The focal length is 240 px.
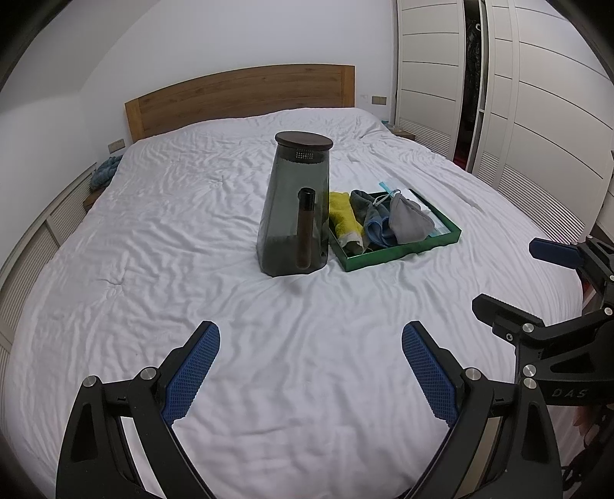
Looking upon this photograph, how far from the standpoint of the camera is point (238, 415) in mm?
229

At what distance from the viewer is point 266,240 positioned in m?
0.38

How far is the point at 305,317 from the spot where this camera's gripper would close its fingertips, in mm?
209

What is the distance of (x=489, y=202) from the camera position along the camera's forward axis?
0.62 meters

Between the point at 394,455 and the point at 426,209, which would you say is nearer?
the point at 394,455

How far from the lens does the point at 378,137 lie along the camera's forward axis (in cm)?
105.5

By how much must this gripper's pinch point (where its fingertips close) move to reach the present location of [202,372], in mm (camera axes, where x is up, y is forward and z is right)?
(-14, -41, -45)

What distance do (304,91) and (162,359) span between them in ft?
5.88

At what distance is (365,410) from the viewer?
0.768 feet

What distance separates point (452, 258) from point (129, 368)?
0.61 meters

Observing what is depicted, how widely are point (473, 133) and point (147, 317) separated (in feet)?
6.46

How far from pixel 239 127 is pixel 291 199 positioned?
1090 mm

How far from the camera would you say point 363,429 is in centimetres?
21.7

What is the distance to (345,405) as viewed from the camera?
0.24m

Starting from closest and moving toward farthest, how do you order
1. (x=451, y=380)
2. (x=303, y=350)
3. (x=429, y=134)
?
1. (x=451, y=380)
2. (x=303, y=350)
3. (x=429, y=134)

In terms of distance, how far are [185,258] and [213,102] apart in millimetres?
1431

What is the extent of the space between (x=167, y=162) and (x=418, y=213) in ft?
3.49

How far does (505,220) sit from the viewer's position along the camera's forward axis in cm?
54.2

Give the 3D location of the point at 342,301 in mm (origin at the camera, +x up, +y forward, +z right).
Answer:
(-60, 355, 56)

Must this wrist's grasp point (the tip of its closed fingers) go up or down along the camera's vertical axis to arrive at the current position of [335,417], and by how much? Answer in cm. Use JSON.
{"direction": "down", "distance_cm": 14.4}

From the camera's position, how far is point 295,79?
133.4 centimetres

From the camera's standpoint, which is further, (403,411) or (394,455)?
(403,411)

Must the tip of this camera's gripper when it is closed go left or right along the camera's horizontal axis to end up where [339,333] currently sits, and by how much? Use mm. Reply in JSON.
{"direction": "right", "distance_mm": 46}

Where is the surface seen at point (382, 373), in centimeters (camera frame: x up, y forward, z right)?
(-14.2, 26.9, 9.7)

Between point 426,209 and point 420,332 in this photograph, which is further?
point 426,209

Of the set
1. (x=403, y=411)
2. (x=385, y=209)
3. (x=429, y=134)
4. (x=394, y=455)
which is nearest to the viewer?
(x=394, y=455)

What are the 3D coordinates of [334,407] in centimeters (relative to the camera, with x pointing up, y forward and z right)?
(-17.0, 23.9, 3.4)
